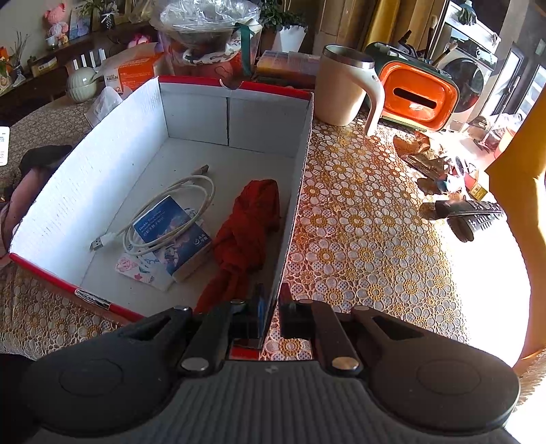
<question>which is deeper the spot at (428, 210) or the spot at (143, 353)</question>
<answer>The spot at (428, 210).</answer>
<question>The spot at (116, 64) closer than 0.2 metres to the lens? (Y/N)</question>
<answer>N.</answer>
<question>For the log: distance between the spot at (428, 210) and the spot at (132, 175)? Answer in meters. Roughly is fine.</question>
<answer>0.41 metres.</answer>
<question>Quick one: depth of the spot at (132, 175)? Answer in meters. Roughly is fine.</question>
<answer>0.28 metres.</answer>
